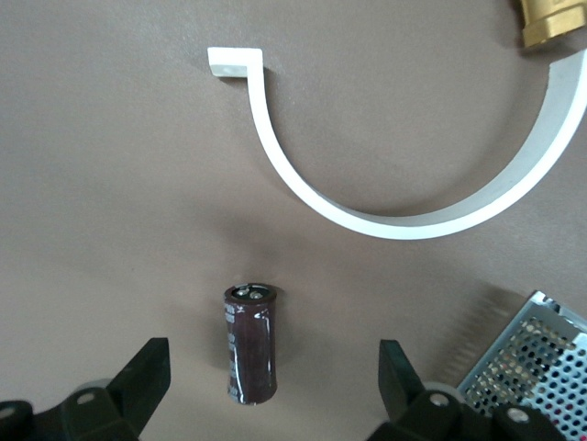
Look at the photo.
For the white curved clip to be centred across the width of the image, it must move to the left.
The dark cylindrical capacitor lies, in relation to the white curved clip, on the left side of it in the image.
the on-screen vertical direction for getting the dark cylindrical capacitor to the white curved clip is up
